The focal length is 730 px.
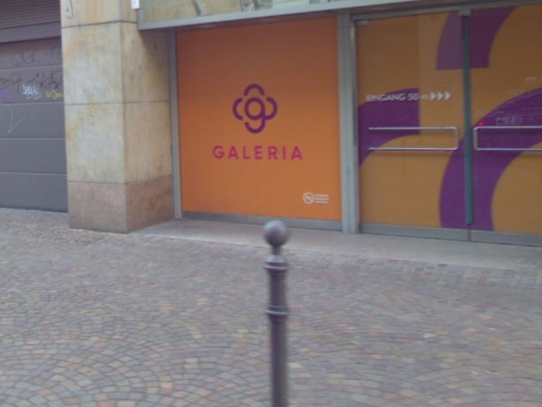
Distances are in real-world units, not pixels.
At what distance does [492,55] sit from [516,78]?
0.29 meters

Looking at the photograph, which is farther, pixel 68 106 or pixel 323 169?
pixel 68 106

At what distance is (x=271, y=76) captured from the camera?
27.4ft

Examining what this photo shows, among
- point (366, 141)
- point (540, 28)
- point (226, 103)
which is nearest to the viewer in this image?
point (540, 28)

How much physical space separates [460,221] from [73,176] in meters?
4.14

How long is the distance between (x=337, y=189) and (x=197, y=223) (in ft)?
5.63

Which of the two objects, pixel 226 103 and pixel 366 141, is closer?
pixel 366 141

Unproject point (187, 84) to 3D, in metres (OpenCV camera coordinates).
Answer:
(-0.99, -1.39, 8.76)

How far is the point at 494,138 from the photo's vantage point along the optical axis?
299 inches

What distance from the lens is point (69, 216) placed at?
9122 mm

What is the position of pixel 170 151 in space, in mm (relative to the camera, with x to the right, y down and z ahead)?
(-1203, -601, 8816)

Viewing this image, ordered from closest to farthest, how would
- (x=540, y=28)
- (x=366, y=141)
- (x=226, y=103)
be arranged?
(x=540, y=28), (x=366, y=141), (x=226, y=103)

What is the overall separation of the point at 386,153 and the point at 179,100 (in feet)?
8.12

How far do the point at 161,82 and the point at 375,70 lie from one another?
7.97ft

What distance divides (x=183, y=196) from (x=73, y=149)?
148 centimetres

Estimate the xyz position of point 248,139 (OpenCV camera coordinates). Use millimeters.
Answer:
(-257, -714, 8563)

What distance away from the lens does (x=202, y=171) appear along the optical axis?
8.86 metres

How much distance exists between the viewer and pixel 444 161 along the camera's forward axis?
7.82 metres

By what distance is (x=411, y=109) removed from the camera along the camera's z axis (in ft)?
25.8

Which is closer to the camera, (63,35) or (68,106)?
(63,35)

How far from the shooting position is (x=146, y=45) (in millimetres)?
8250

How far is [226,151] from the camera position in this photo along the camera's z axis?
868 cm

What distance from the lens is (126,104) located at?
7.95 metres
